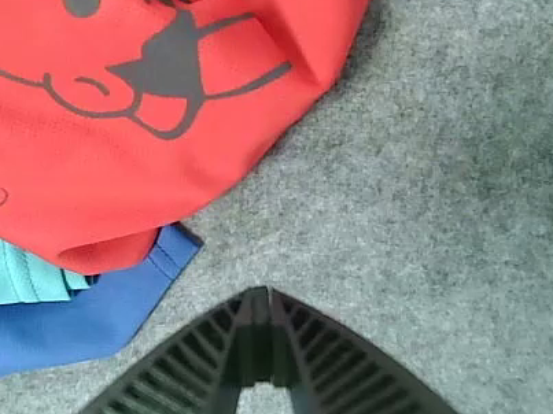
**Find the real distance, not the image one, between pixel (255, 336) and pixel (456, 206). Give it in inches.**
5.3 in

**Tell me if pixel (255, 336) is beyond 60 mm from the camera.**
yes

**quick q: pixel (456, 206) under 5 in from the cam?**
no

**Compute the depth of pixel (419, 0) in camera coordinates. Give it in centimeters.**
23.6 cm

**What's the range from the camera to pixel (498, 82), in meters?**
0.229 m

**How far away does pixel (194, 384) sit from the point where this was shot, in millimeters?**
102 mm

